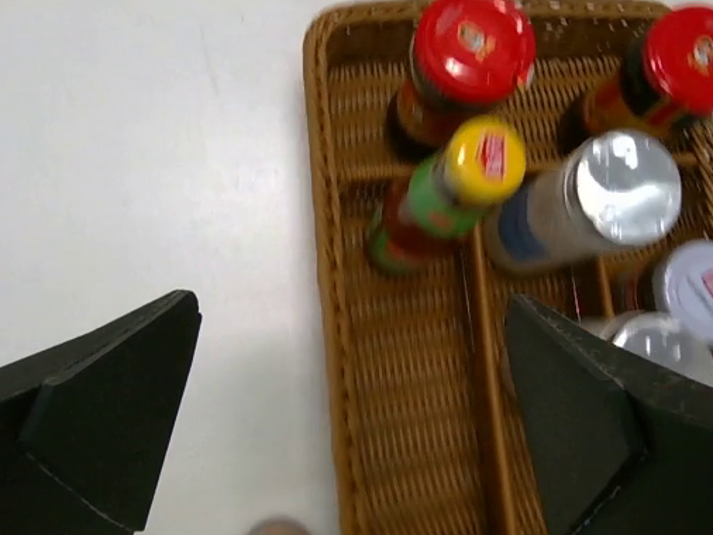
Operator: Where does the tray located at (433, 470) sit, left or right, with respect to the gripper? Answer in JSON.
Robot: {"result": "right"}
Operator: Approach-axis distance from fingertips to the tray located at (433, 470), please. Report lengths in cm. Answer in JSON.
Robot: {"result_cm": 3.9}
